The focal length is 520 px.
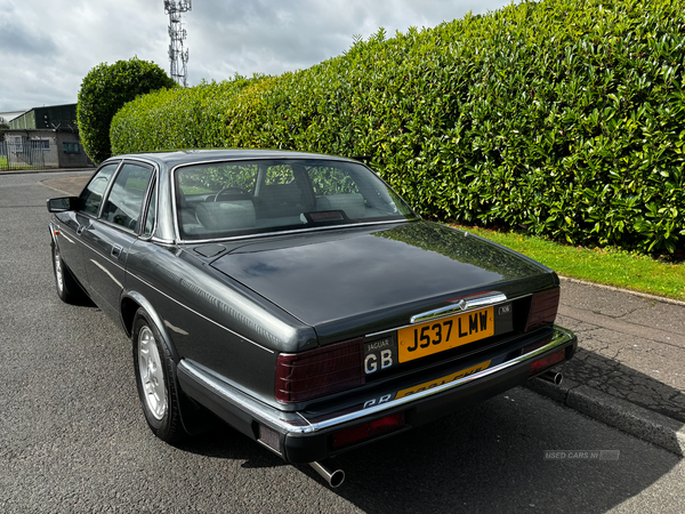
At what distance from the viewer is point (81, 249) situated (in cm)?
414

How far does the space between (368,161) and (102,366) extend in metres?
6.32

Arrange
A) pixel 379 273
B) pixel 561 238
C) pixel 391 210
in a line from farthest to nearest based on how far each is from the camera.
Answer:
pixel 561 238
pixel 391 210
pixel 379 273

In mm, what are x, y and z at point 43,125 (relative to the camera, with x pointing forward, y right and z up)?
(52219, -30024, 13261)

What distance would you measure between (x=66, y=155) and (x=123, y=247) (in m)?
44.5

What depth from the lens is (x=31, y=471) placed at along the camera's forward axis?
2578 mm

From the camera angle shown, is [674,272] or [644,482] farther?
[674,272]

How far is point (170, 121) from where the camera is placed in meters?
16.5

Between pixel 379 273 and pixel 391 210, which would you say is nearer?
pixel 379 273

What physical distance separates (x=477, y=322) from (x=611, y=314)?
9.39 ft

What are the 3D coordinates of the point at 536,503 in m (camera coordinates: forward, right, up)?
(2.35, 0.88, -1.11)

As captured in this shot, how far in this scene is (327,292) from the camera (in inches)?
85.5

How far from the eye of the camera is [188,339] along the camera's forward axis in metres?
2.42

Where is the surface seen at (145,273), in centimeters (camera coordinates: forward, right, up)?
(284, -108, -9)

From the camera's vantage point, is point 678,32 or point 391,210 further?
point 678,32

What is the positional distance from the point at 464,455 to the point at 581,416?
0.92 metres

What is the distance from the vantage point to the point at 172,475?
254 centimetres

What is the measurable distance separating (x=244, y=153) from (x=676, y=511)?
3044 millimetres

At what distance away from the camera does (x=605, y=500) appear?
2.38 m

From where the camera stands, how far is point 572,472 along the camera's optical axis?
2.60 meters

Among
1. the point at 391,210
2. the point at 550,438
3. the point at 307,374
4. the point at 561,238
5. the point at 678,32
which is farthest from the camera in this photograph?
the point at 561,238

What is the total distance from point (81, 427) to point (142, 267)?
3.30ft

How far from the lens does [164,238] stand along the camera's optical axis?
2840mm
